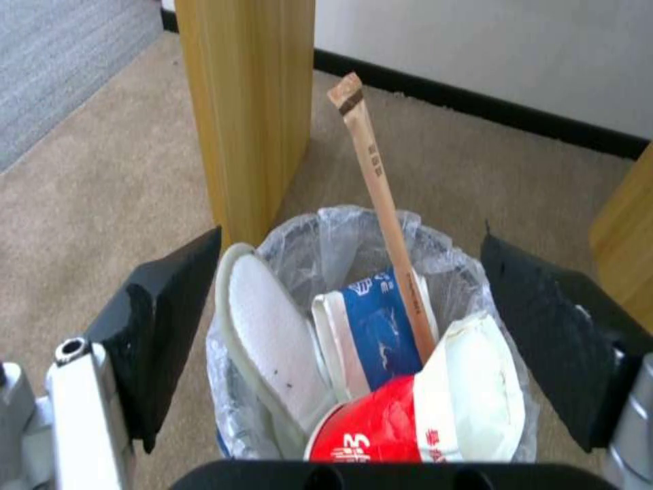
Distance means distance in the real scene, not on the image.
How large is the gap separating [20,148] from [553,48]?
121.6cm

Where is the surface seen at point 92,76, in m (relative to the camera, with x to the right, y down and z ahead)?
(-0.637, -0.350, 0.893)

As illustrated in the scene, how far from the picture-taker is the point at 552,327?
3.52 inches

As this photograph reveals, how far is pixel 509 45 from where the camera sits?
772mm

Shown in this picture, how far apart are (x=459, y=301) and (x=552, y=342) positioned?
190 mm

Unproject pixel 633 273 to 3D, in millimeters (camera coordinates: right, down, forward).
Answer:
(491, 31, 524)

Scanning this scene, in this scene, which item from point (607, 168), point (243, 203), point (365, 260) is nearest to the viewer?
point (365, 260)

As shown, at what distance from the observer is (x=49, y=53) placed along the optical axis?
0.94m

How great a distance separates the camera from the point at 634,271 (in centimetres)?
52.2

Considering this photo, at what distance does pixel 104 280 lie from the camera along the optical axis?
0.57 metres

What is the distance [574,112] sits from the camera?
31.67 inches

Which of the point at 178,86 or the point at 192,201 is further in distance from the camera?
the point at 178,86

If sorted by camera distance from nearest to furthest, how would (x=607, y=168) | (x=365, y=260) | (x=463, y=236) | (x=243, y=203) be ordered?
(x=365, y=260) < (x=243, y=203) < (x=463, y=236) < (x=607, y=168)

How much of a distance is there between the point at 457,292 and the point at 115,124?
85.2 cm

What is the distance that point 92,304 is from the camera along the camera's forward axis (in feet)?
1.80

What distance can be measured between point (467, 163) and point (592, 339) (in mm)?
792

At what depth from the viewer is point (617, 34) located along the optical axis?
70.2 cm

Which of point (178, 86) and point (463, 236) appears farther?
point (178, 86)

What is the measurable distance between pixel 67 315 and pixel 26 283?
3.96 inches

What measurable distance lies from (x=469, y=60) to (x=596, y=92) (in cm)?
29.3

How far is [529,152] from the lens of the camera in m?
0.84

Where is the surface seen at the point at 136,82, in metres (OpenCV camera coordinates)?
(-0.517, -0.337, 0.894)

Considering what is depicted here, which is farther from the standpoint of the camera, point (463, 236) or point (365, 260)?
point (463, 236)
